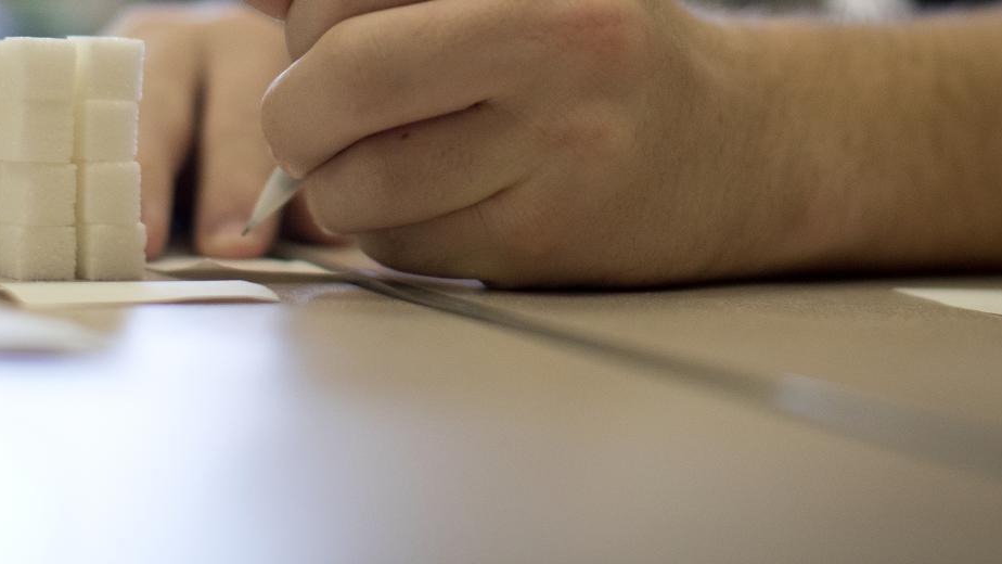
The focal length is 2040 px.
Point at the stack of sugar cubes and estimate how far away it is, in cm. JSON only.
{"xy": [48, 158], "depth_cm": 46.5}
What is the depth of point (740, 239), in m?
0.513
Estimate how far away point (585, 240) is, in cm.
48.1
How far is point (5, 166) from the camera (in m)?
0.471
